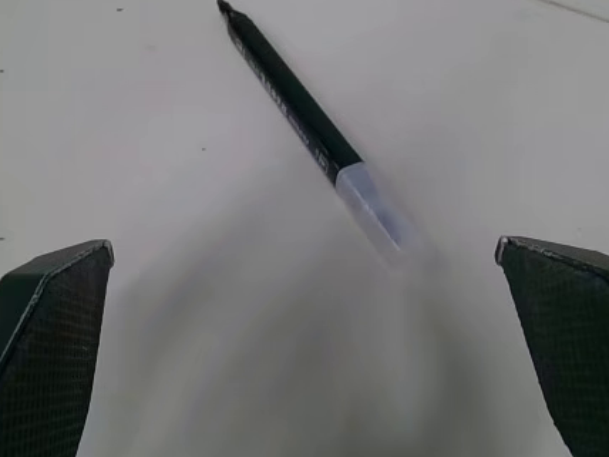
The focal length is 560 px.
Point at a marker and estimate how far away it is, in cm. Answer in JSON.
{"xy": [383, 224], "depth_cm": 14.9}
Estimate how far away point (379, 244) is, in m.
0.151
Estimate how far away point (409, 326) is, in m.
0.138
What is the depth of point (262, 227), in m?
0.158
